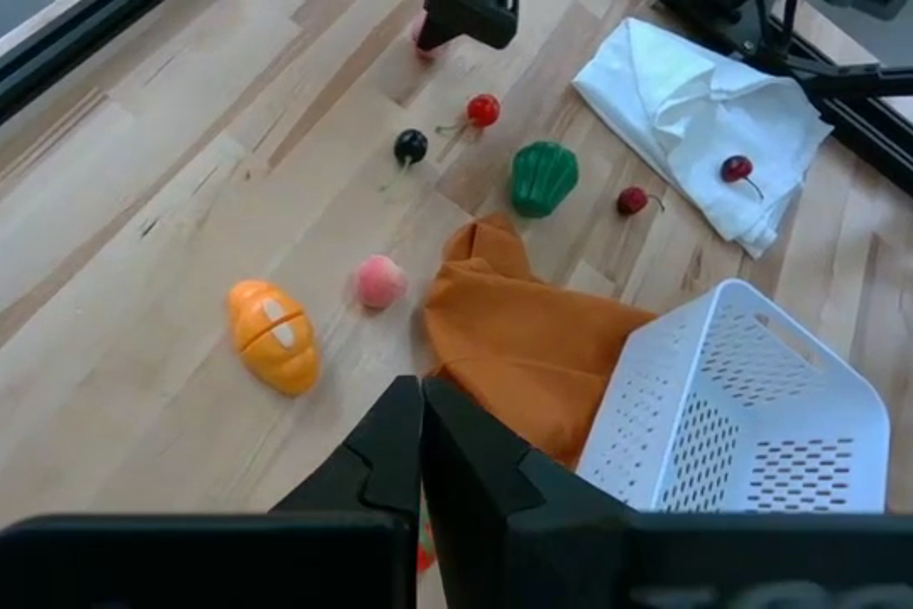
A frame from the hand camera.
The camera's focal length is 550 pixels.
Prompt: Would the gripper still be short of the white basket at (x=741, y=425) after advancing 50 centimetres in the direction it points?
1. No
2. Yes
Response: 1.

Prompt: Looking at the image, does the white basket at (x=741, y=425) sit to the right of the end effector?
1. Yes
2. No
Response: 1.

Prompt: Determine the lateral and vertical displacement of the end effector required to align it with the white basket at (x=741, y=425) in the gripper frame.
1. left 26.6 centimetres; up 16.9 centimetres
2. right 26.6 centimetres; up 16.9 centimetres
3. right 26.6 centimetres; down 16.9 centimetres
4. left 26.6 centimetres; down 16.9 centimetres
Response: 3.

